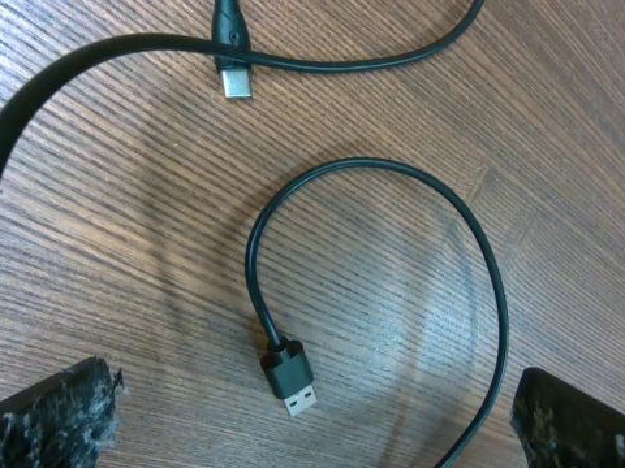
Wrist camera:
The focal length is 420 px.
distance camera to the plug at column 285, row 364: 14 cm
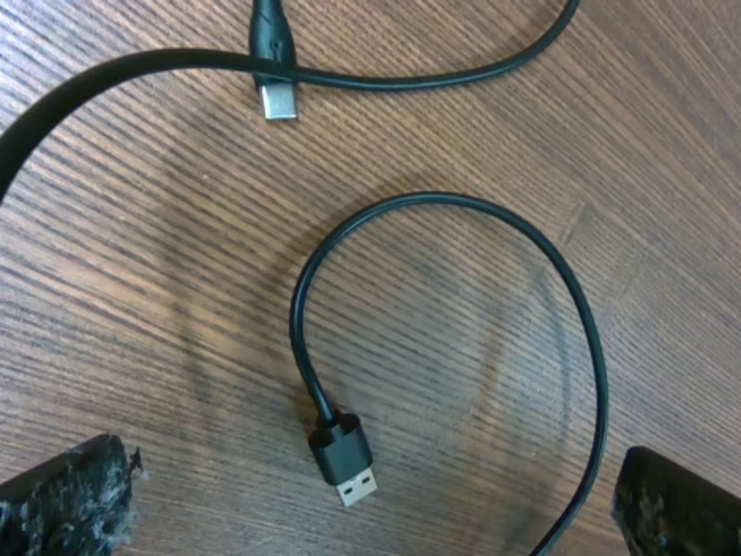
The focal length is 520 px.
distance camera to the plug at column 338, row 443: 14 cm
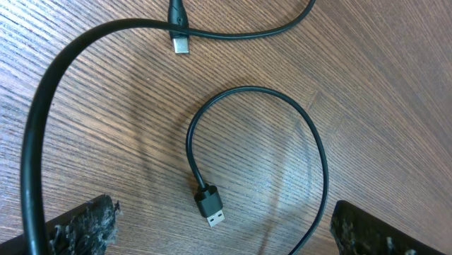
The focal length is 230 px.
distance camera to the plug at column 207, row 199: 14 cm
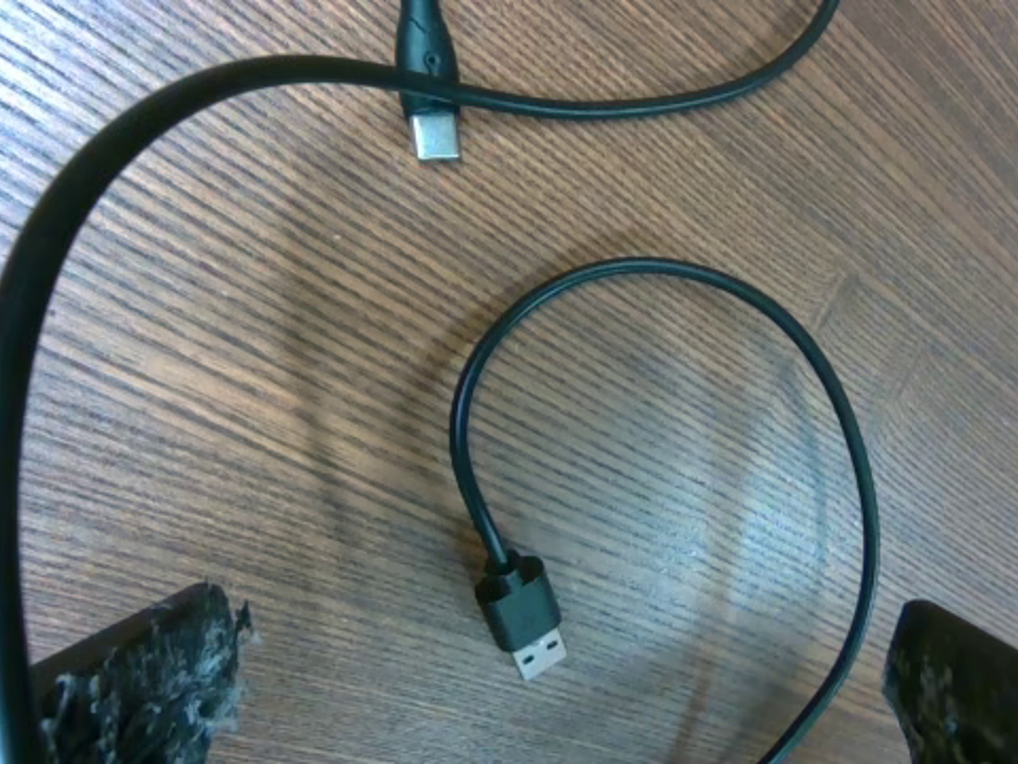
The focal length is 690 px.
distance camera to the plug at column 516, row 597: 14 cm
